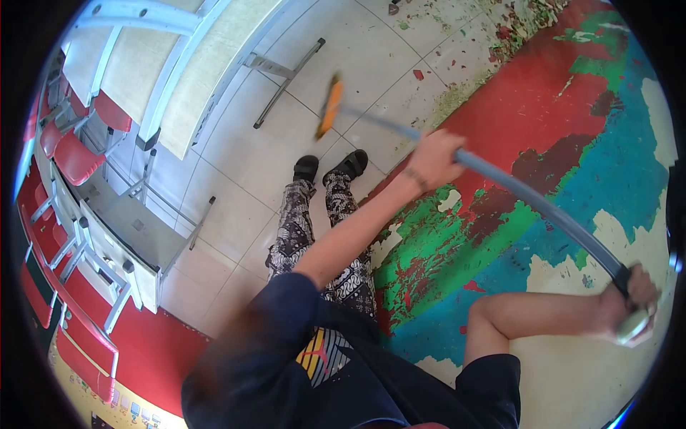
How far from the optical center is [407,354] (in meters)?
0.467

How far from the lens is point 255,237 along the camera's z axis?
55.37 inches

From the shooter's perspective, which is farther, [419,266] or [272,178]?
[272,178]

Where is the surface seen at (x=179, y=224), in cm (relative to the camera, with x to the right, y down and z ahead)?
(-126.9, 6.7, 126.9)

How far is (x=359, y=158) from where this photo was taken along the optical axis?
43.83 inches

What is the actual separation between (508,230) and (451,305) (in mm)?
239

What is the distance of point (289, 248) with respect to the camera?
620 millimetres

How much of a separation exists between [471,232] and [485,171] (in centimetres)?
33.7

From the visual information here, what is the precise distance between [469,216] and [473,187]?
0.110 m

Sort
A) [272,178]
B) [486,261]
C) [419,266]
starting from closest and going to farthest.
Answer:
[486,261] → [419,266] → [272,178]

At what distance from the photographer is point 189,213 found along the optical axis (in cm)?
124.1

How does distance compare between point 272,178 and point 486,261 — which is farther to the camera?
point 272,178

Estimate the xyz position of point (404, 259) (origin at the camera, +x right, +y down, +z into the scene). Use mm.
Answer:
(183, 149, 708)

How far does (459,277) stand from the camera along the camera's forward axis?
499mm

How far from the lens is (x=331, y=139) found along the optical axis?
1066mm

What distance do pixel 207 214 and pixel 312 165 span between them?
2.711 feet

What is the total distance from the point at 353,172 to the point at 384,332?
0.797 m

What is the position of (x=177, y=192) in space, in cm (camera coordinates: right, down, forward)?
(-119.6, -15.9, 116.2)

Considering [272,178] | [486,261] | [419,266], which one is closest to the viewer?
[486,261]

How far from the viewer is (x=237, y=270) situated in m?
1.580

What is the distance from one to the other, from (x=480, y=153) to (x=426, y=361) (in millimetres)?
701

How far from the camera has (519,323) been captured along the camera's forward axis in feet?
0.811
